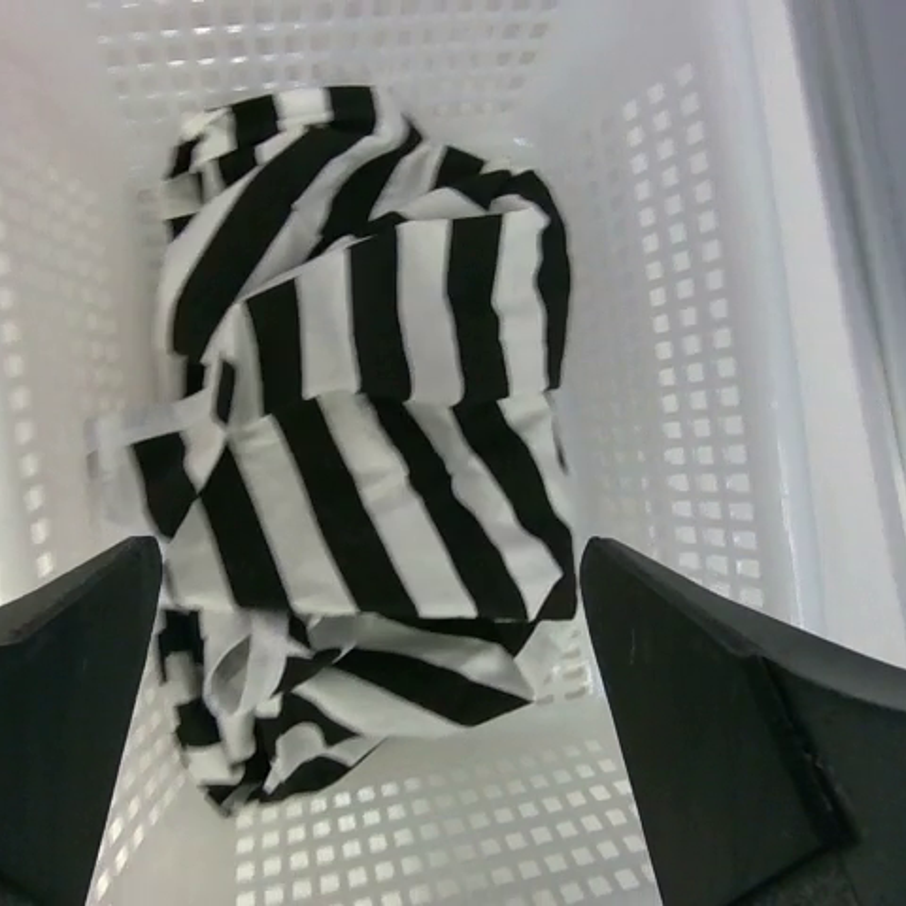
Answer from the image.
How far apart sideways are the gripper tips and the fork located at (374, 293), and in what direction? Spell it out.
Fork not found

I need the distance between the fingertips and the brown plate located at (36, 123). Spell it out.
Brown plate not found

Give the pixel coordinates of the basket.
(674, 284)

